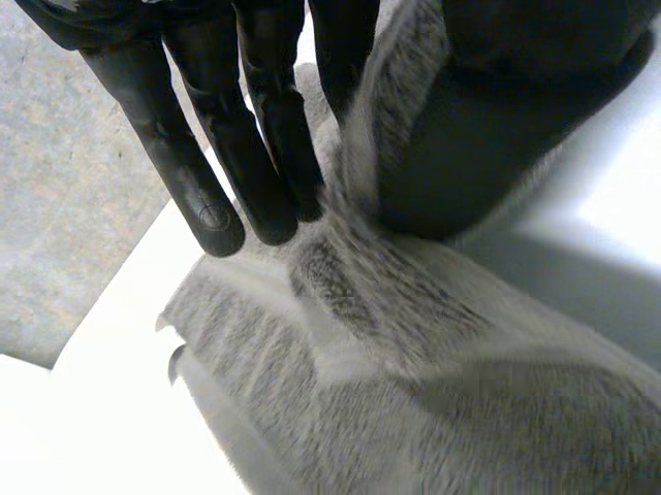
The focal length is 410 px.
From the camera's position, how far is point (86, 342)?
1.971 feet

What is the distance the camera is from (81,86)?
0.583 meters

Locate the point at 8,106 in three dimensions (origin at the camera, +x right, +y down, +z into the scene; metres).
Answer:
(-0.444, -0.199, 0.553)

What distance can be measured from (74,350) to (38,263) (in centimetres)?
14.7

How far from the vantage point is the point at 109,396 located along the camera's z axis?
48.4cm

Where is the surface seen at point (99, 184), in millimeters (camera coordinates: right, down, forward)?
(-362, -105, 630)

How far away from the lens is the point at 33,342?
2.132 ft

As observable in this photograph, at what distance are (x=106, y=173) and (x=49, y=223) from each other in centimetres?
11.3

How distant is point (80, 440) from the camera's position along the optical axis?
0.471 metres

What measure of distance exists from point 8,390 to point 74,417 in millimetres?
149

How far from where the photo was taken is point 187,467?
370 millimetres

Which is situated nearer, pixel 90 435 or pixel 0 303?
pixel 90 435

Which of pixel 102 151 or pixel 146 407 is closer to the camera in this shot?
pixel 146 407

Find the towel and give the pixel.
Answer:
(413, 392)

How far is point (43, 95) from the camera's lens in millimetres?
567

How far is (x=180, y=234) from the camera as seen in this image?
0.584 meters

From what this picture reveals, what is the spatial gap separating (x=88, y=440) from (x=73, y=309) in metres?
0.276
